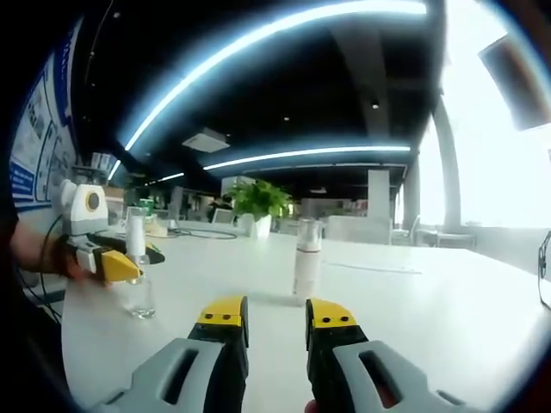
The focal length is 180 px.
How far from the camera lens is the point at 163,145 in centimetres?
377.5

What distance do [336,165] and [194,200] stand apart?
4.114 m

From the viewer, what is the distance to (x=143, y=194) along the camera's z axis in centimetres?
457.2

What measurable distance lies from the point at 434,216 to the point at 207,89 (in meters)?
4.152

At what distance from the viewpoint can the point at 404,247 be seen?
844mm

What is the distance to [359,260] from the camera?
21.49 inches

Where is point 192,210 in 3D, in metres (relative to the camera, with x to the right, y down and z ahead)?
(-2.641, -0.056, 4.830)

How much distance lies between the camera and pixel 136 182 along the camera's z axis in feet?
14.646

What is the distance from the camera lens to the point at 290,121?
121.81 inches

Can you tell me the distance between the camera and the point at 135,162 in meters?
4.355

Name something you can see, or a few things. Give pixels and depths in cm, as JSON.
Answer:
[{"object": "slim white bottle", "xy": [306, 267], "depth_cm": 23.8}, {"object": "potted plant", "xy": [256, 202], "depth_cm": 92.0}]

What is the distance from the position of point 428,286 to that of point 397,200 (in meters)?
5.350

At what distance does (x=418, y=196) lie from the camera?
3133 millimetres

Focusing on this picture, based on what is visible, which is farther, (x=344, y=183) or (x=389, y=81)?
(x=344, y=183)

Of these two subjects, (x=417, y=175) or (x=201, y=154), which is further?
(x=201, y=154)

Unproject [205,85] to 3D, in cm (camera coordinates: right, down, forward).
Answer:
(-120.9, -195.2, 212.8)

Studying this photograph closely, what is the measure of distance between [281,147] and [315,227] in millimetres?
4122

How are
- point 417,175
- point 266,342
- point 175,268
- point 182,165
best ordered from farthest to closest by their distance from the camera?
point 182,165 → point 417,175 → point 175,268 → point 266,342
